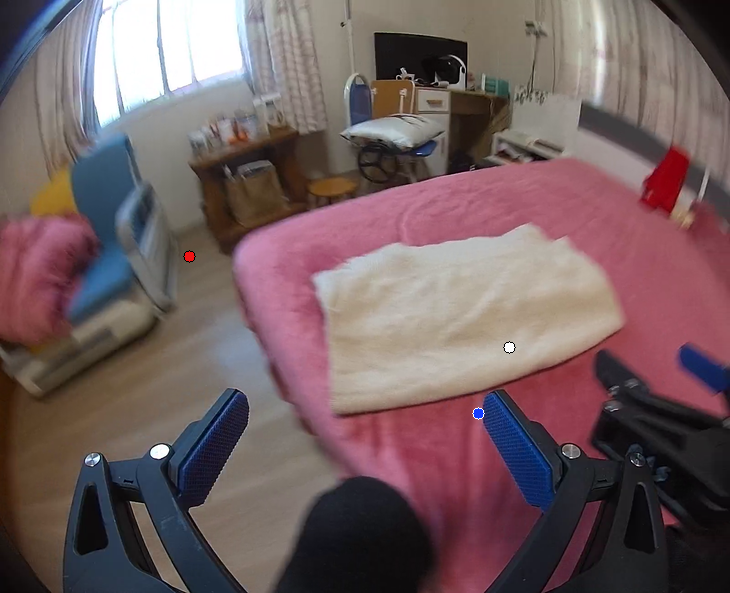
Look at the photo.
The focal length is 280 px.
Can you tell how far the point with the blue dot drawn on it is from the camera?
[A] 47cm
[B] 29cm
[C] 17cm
[B] 29cm
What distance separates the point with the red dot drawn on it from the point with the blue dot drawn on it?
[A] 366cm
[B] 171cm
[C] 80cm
[B] 171cm
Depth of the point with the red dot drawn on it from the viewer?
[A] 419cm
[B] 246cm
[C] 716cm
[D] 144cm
[D] 144cm
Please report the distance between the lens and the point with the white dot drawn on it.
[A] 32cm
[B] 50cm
[A] 32cm
